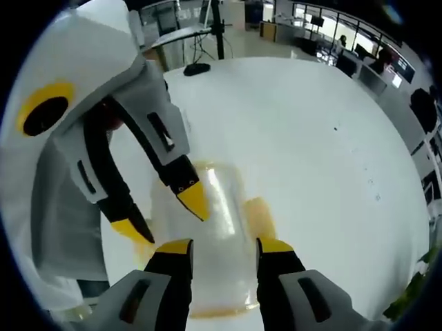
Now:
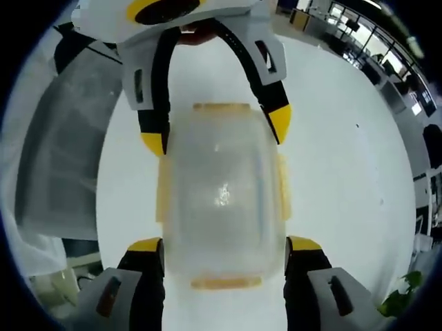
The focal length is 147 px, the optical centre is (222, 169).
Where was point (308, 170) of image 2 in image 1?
[284, 195]
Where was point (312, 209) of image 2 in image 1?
[294, 230]
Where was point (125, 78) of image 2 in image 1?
moved
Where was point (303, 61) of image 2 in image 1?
[270, 79]
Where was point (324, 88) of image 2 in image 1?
[294, 102]
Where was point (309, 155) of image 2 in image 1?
[284, 179]
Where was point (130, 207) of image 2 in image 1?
[131, 251]
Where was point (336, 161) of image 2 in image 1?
[315, 175]
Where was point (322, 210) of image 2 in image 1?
[306, 229]
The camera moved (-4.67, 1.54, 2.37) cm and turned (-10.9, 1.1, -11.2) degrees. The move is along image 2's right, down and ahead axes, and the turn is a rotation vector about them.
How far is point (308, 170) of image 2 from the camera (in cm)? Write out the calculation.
Match in image 1: (284, 195)
Lens distortion: too large to triangulate
Depth by eye ≈ 20.6 cm
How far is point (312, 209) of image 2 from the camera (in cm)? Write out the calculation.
Match in image 1: (294, 230)
Lens distortion: too large to triangulate
Depth by eye ≈ 18.8 cm
